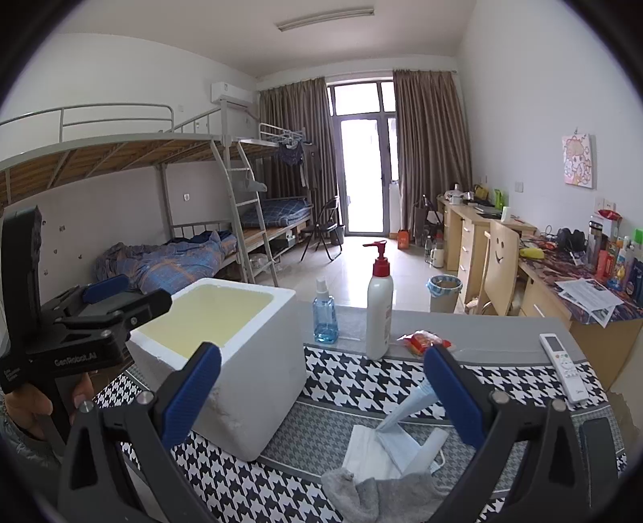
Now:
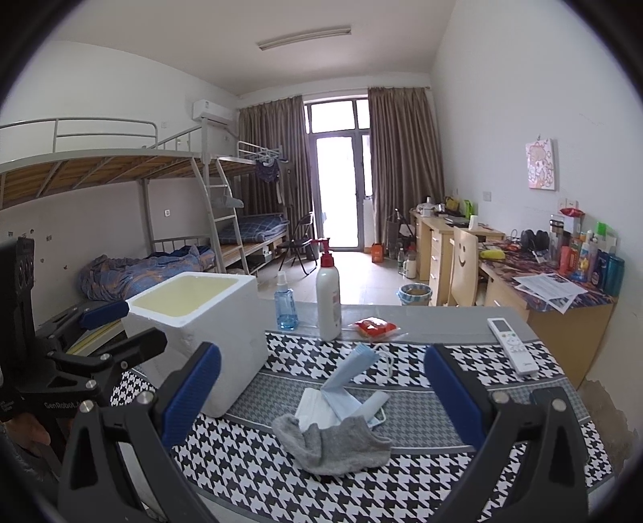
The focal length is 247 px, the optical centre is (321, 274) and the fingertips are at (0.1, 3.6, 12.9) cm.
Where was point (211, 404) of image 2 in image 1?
[240, 442]
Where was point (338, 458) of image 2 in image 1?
[396, 514]
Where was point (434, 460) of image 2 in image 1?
[491, 504]
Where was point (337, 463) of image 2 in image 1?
[394, 518]
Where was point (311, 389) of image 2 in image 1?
[362, 427]
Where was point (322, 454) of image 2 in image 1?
[379, 512]
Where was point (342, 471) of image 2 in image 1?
out of view
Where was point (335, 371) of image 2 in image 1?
[389, 405]
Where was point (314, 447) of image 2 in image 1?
[372, 506]
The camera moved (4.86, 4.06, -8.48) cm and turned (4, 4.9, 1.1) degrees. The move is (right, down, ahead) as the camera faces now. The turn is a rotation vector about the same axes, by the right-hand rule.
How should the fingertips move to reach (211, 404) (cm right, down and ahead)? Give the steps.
Same point in image 1: (240, 442)
Lens distortion: too large to triangulate
Depth ≈ 28.0 cm
Right of the camera ≈ -15.1 cm
Down from the camera ≈ 17.9 cm
Offset = (right, down, depth) − fingertips = (-15.1, 17.9, 28.0) − (0.1, 3.6, 12.9) = (-15.2, 14.3, 15.1) cm
Between the fingers? no
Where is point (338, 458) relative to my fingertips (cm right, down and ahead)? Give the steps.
Same point in image 1: (396, 514)
Lens distortion: too large to triangulate
Depth ≈ 22.2 cm
Right of the camera ≈ 1.9 cm
Down from the camera ≈ 20.8 cm
Offset = (right, down, depth) − fingertips = (1.9, 20.8, 22.2) − (0.1, 3.6, 12.9) = (1.8, 17.2, 9.3) cm
Between the fingers? no
